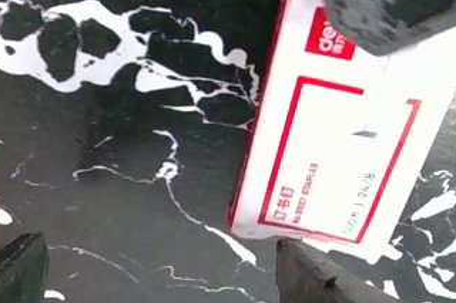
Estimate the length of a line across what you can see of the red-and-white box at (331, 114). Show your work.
Real size ~ 3.9 cm
Endpoints: (264, 87), (426, 152)
Apparent size = sqrt((426 - 264)**2 + (152 - 87)**2) = 175 px
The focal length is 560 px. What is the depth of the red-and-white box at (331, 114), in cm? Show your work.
Distance = focal length * real size / apparent size = 560 * 3.9 / 175 = 12.5 cm
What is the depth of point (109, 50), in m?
0.14
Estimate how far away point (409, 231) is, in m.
0.15
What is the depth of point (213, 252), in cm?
16.6
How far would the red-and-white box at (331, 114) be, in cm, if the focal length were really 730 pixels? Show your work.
Distance = focal length * real size / apparent size = 730 * 3.9 / 175 = 16.3 cm
